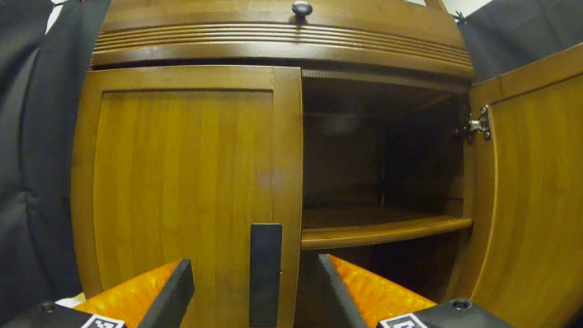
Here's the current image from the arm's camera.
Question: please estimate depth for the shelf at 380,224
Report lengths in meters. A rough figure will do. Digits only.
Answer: 0.37

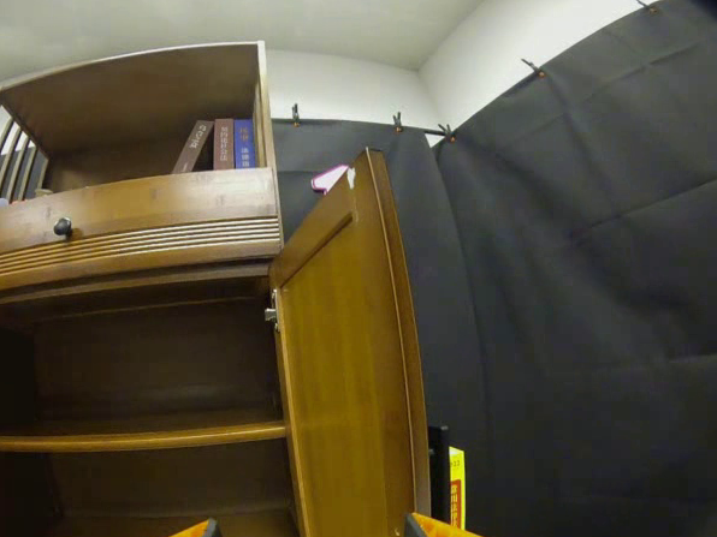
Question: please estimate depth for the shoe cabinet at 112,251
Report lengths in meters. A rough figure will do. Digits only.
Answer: 0.41

